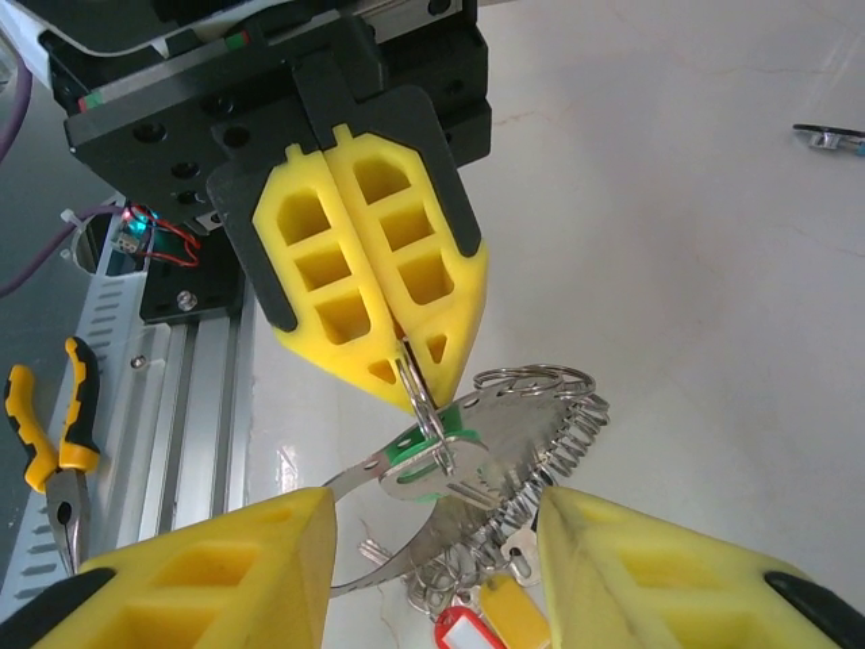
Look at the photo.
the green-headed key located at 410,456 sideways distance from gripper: 6 mm to the left
